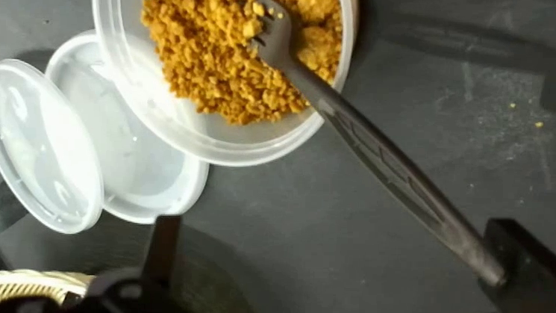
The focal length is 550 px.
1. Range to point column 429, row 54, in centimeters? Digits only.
22.8
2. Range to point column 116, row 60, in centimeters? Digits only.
25.1
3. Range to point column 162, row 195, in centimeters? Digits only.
32.8
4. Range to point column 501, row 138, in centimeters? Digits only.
23.0
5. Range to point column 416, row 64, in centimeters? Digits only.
23.2
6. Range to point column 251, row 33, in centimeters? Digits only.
24.2
